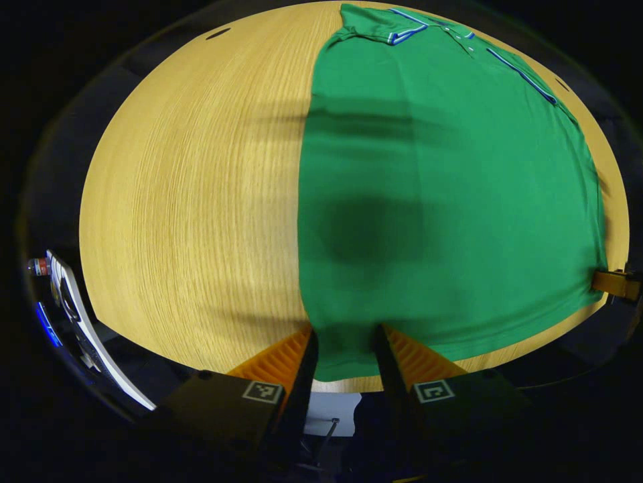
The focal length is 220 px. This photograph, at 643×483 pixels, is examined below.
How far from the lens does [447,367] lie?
0.233 feet

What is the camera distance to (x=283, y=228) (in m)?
0.13

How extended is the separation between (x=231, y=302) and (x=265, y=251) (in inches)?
2.04

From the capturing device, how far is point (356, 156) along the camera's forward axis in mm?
126

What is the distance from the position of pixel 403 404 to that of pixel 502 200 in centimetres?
16.2

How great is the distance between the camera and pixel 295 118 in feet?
0.43

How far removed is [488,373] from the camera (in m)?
0.05

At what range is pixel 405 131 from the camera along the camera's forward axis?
122 mm

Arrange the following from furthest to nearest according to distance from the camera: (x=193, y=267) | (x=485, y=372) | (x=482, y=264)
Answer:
(x=193, y=267) → (x=482, y=264) → (x=485, y=372)

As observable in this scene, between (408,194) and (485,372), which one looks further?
(408,194)

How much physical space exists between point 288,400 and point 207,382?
3.5cm

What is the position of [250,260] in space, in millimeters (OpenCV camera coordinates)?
(-48, 14, 137)

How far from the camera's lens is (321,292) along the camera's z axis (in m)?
0.13

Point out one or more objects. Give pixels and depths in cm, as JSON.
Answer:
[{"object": "wooden table", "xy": [192, 201], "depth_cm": 14.0}, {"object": "green polo shirt", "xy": [453, 168], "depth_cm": 11.9}]

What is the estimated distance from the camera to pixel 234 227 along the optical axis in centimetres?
13.7

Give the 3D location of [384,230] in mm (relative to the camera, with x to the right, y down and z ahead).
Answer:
(38, -8, 126)

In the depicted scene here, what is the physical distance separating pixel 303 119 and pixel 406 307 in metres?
0.16

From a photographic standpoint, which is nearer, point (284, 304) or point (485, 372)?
point (485, 372)
